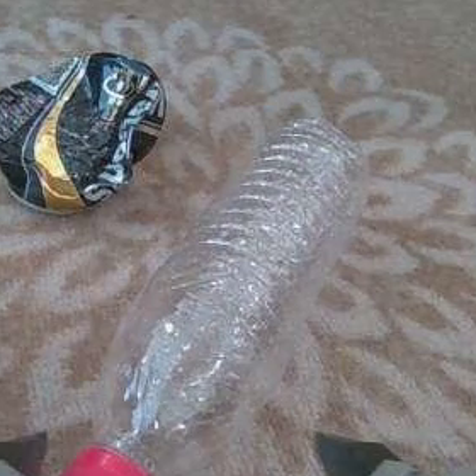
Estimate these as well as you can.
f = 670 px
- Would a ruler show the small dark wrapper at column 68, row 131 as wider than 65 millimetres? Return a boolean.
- true
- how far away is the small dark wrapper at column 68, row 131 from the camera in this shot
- Its depth is about 13.1 inches.
